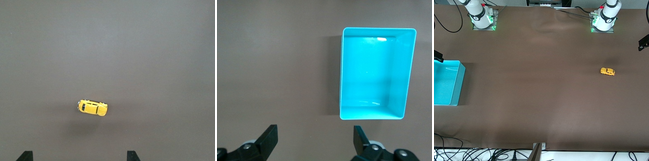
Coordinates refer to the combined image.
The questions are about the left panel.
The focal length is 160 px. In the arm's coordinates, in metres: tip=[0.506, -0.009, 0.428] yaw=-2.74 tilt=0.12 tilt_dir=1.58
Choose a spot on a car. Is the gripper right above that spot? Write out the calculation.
Car: at (92, 108)
Spot straight below the gripper: (93, 86)
Offset right in the picture ≈ -0.003 m
Offset up in the picture ≈ -0.073 m
Picture right, in the arm's axes = (cos(yaw), sin(yaw)) = (cos(-2.74), sin(-2.74)) = (-0.920, -0.391)
Picture up, in the arm's axes = (-sin(yaw), cos(yaw)) = (0.391, -0.920)
Move = offset right × picture right + offset up × picture up = -0.003 × (-0.920, -0.391) + (-0.073) × (0.391, -0.920) = (-0.026, 0.068) m
Goal = tip + move = (0.506, -0.009) + (-0.026, 0.068) = (0.480, 0.059) m
Length of the move = √((-0.026)² + 0.068²) = 0.073 m
Lined up (within 0.02 m)? 0.073 ≥ 0.02, so no
